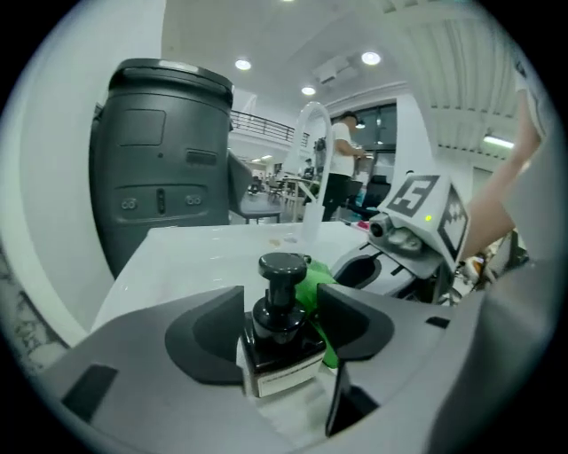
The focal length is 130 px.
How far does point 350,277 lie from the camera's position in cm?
14.9

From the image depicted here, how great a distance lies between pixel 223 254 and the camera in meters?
0.271

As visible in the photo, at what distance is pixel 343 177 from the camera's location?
1.337 meters

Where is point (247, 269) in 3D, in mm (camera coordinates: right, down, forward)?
(-68, 93, 252)

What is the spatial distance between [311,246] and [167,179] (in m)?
0.522

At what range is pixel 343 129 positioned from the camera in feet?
3.764

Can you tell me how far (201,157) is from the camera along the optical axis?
16.62 inches

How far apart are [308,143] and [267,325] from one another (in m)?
7.158

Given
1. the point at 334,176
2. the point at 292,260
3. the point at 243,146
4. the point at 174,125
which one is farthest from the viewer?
the point at 243,146

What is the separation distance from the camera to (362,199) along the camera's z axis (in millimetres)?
2391

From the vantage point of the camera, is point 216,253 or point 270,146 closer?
point 216,253

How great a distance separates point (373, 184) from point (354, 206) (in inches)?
23.11

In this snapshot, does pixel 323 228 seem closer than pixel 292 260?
No

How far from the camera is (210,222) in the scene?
52.7cm

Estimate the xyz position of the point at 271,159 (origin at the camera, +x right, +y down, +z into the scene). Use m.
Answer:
(-0.480, -2.875, 5.712)

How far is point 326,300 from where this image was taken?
0.077m

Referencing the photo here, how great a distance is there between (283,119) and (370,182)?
5.104m

